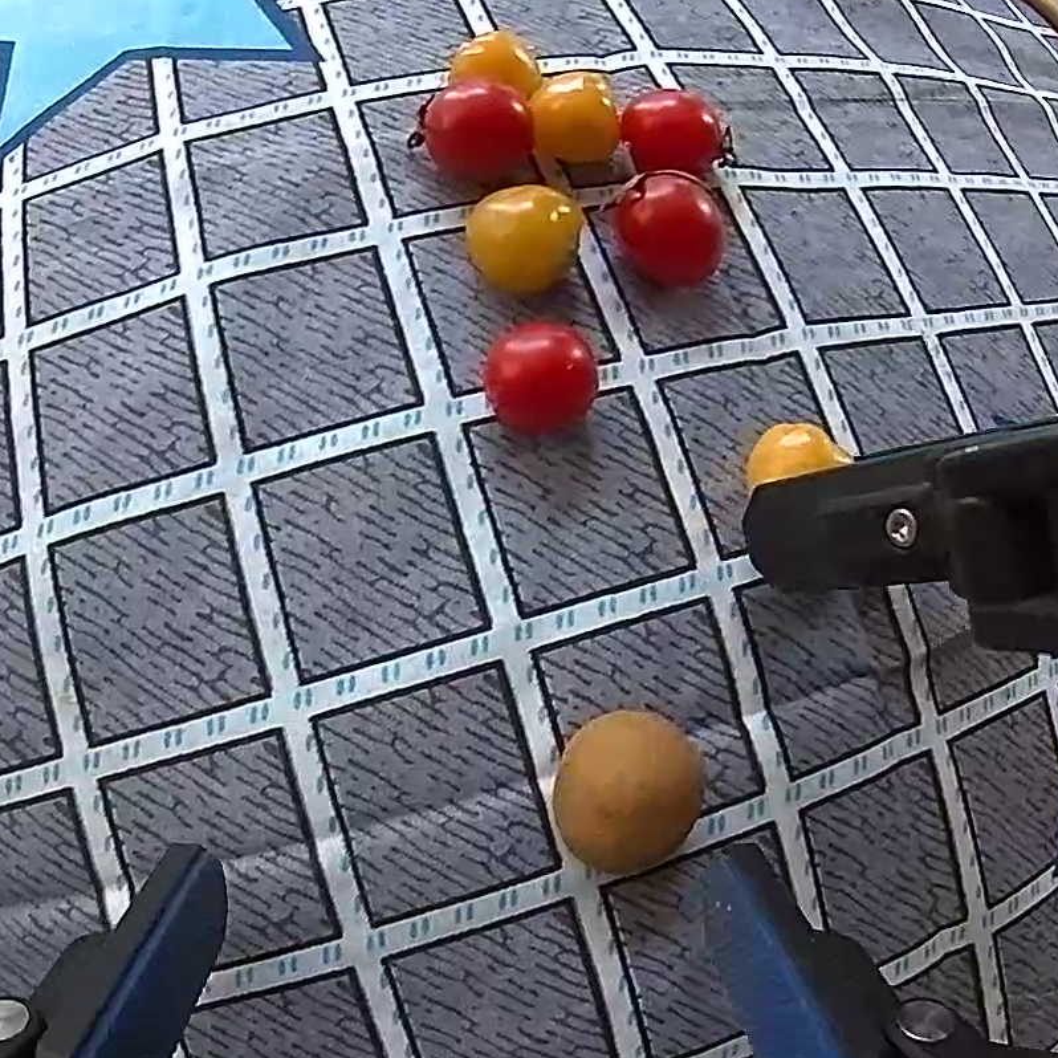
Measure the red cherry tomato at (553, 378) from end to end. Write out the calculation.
True size ≈ 2.0 cm
Edges: (483, 378), (597, 378)
Size in pixels = 597 - 483 = 114 px
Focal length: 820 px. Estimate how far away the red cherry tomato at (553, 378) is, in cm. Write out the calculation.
Depth = focal length · true size / size in pixels = 820 · 2.0 / 114 = 14.4 cm
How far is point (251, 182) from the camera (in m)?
0.15
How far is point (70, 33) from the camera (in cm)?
15.4
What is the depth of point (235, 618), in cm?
13.8
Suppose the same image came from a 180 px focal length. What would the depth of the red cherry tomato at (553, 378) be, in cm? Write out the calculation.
Depth = focal length · true size / size in pixels = 180 · 2.0 / 114 = 3.2 cm
